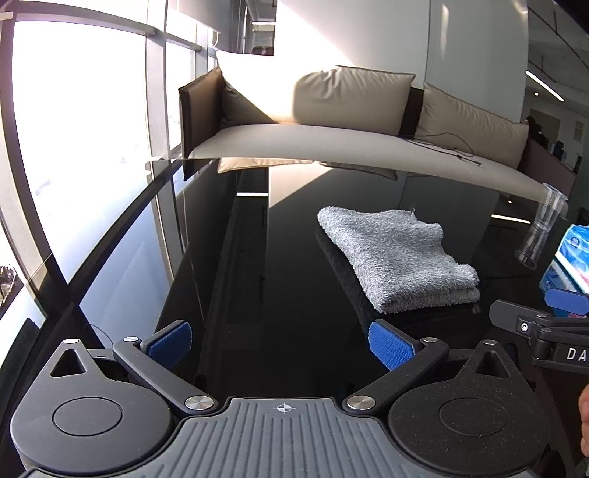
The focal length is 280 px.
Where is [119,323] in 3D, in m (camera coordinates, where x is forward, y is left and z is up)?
(0.192, 0.128, -0.053)

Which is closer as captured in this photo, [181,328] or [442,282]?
[181,328]

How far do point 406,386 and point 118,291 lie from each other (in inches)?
9.46

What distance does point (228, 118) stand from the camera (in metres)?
1.210

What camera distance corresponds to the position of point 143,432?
0.153 feet

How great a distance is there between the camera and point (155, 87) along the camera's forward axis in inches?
66.97

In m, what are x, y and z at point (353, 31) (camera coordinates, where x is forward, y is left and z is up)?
(1.133, -0.426, 1.286)

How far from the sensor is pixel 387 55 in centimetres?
120.6

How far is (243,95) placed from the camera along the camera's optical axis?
1110mm

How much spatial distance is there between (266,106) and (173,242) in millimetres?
1082

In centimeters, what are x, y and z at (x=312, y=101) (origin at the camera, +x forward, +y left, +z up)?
(111.0, -15.7, 71.1)

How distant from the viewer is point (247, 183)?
420mm

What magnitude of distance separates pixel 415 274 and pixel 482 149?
65.96 inches

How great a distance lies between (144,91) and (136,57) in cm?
31.4

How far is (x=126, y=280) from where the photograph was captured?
0.769ft

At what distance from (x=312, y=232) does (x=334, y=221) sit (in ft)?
0.108

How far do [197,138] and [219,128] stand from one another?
0.384 meters

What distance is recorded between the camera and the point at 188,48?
2411mm

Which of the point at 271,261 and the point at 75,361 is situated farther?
the point at 271,261

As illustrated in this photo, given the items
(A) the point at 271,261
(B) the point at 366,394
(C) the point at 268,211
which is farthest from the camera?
(C) the point at 268,211

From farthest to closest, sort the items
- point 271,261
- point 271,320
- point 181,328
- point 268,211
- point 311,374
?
point 268,211 > point 271,261 > point 271,320 > point 311,374 > point 181,328

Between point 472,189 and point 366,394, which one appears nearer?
point 366,394

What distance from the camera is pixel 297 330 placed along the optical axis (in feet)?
0.633
